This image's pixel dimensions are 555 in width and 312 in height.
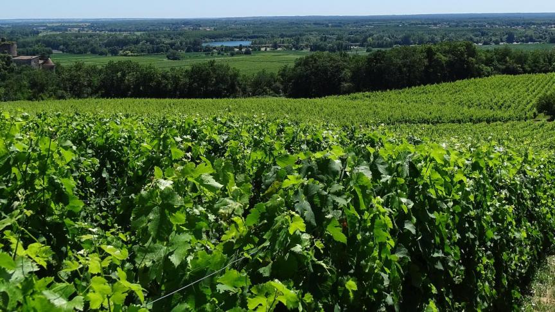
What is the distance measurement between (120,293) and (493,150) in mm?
5371

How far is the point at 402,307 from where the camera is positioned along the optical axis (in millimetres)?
3256

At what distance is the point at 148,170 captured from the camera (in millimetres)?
3986

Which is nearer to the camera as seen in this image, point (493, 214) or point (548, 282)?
point (493, 214)

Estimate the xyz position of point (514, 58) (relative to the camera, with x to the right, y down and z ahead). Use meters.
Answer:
(38.69, -15.97, 68.75)

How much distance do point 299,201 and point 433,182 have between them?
1.63m

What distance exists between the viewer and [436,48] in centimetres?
6644

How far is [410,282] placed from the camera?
10.9 feet

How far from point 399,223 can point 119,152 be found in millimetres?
3815

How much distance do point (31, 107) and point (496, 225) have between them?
4399 centimetres

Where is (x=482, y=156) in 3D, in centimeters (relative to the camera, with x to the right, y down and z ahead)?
(239, 1, 493)

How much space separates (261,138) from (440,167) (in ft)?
9.92

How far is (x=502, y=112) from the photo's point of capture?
42750 mm

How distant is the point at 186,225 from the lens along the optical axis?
235 centimetres

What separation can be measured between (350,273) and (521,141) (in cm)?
2711

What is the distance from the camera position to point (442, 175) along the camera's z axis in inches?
150

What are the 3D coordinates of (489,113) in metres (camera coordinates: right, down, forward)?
(21.11, -4.26, 42.06)

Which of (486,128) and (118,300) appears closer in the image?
(118,300)

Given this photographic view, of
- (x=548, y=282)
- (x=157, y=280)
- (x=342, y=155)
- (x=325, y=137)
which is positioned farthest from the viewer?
(x=325, y=137)

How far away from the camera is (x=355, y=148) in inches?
197

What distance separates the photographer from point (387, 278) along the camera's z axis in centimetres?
281

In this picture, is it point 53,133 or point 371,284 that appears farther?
point 53,133

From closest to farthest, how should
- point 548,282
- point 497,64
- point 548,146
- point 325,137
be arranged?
point 548,282 → point 325,137 → point 548,146 → point 497,64
